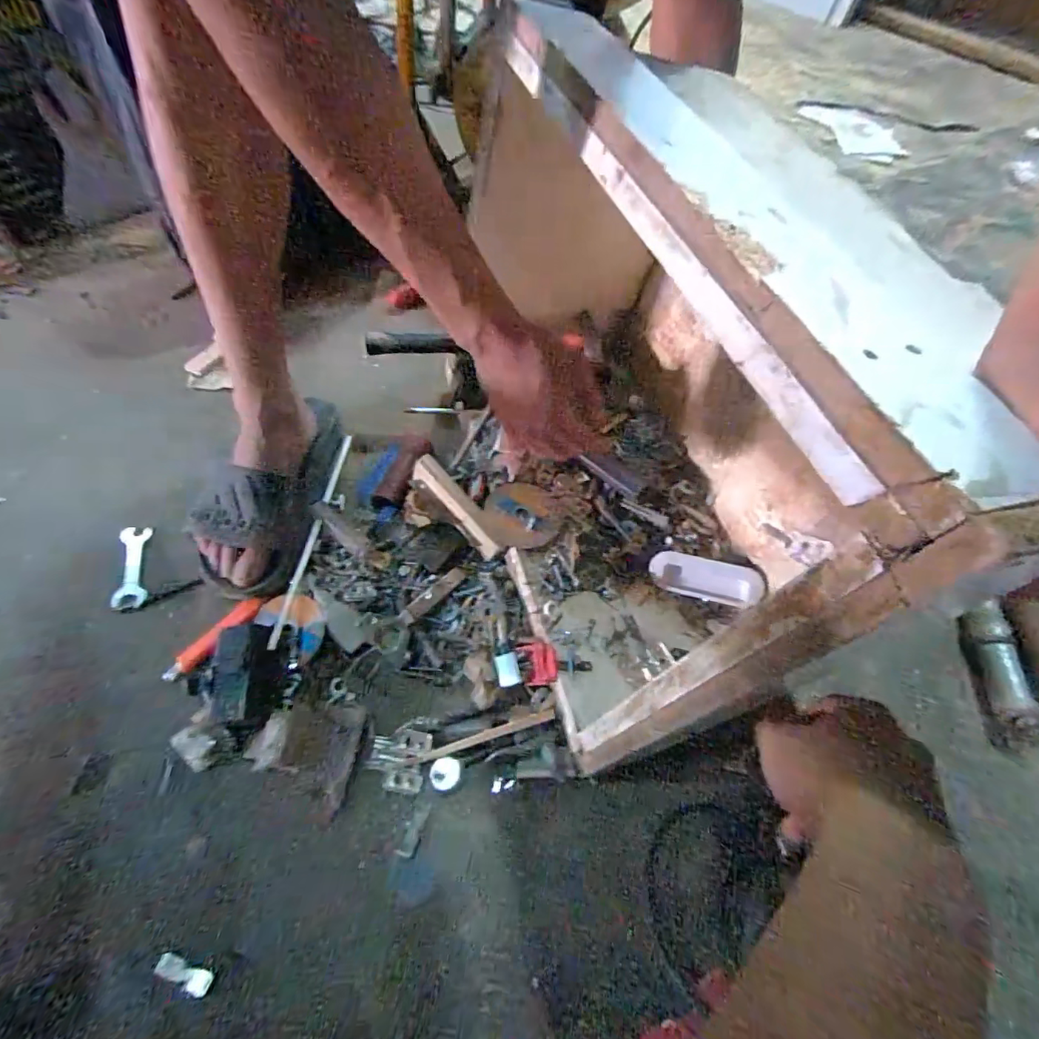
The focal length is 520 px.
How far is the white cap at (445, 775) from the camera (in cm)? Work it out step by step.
Edges: (445, 757), (445, 793)
Actual span across the line of sight ~ 3.2 cm
Span in pixels = 793 - 757 = 36 px
Depth = focal length * actual span / span in pixels = 520 * 3.2 / 36 = 46.2 cm
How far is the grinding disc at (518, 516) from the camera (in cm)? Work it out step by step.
Edges: (488, 519), (560, 519)
Actual span across the line of sight ~ 7.7 cm
Span in pixels = 560 - 488 = 72 px
Depth = focal length * actual span / span in pixels = 520 * 7.7 / 72 = 55.6 cm
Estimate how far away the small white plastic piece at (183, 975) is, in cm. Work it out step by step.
Edges: (155, 964), (210, 989)
Actual span across the line of sight ~ 4.3 cm
Span in pixels = sqrt((210 - 155)**2 + (989 - 964)**2) = 60 px
Depth = focal length * actual span / span in pixels = 520 * 4.3 / 60 = 37.3 cm
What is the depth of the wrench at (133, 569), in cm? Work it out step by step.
Edges: (137, 528), (126, 611)
Actual span across the line of sight ~ 8.8 cm
Span in pixels = sqrt((137 - 126)**2 + (611 - 528)**2) = 84 px
Depth = focal length * actual span / span in pixels = 520 * 8.8 / 84 = 54.5 cm
